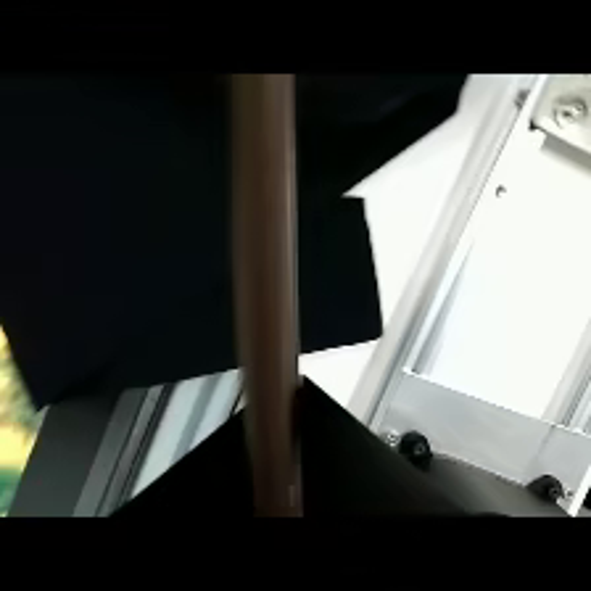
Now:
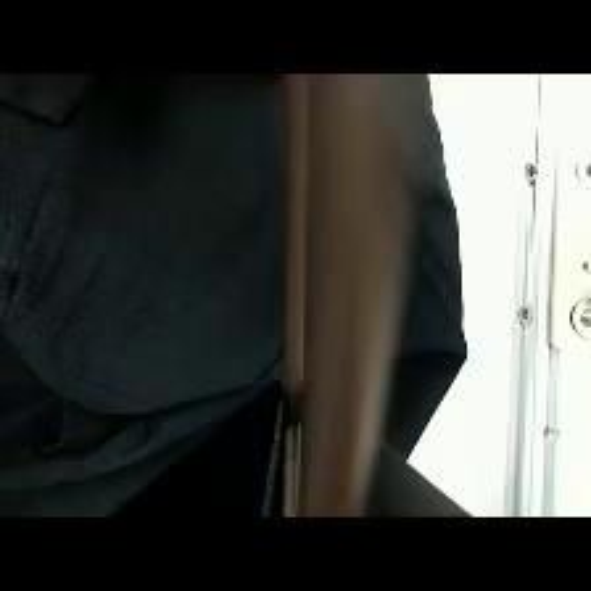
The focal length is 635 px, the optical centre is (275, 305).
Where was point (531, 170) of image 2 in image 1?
out of view
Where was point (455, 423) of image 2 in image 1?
[428, 156]
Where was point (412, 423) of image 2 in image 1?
[395, 134]
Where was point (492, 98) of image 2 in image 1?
out of view
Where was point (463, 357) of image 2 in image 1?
[454, 101]
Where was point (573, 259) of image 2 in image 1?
out of view
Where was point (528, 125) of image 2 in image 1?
out of view
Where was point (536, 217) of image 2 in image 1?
out of view
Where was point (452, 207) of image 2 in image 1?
out of view
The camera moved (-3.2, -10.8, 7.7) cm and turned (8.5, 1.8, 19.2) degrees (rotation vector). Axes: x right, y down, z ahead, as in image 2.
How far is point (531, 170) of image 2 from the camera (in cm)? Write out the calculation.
In image 1: out of view, so can't triangulate
Estimated depth ≈ 30.5 cm
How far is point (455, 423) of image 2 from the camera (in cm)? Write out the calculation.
In image 1: (428, 156)
Lens distortion: small
With the camera's turn undone = (428, 156) rotated by (-8.5, -1.8, -19.2) degrees = (363, 215)
Parallax in y = 215 − 423 = -208 px
Pixels from centre = 215 − 305 = -90 px
Depth = (focal length × move down − pixels from centre × move ahead) / parallax = (635 × (-10.8) − (-90) × 7.7) / (-208) = (-6858 − (-693)) / (-208) = -6165 / (-208) = 29.6 cm
